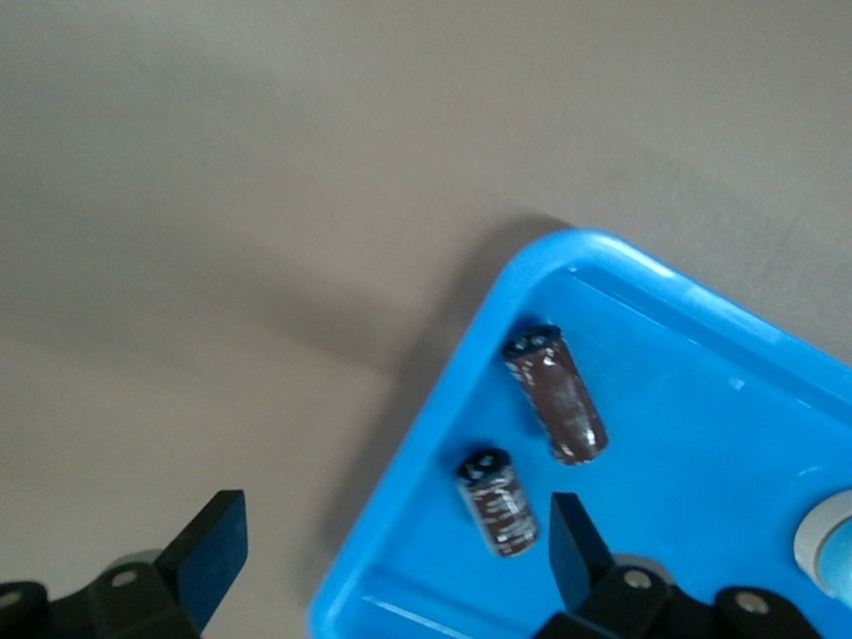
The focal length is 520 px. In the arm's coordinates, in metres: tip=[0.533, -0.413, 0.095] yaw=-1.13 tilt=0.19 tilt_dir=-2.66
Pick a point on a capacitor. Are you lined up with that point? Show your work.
Capacitor: pixel (499, 502)
Where the gripper would land: (407, 395)
Error right in the picture ≈ 0.043 m
Error up in the picture ≈ -0.044 m
Picture right, in the arm's axes = (cos(yaw), sin(yaw)) = (cos(-1.13), sin(-1.13)) = (0.427, -0.904)
Picture up, in the arm's axes = (-sin(yaw), cos(yaw)) = (0.904, 0.427)
Move = error right × picture right + error up × picture up = 0.043 × (0.427, -0.904) + (-0.044) × (0.904, 0.427) = (-0.021, -0.058) m
New position = tip + move = (0.533, -0.413) + (-0.021, -0.058) = (0.512, -0.471) m
Distance to move = √((-0.021)² + (-0.058)²) = 0.062 m
Lined up (within 0.02 m)? 0.062 ≥ 0.02, so no
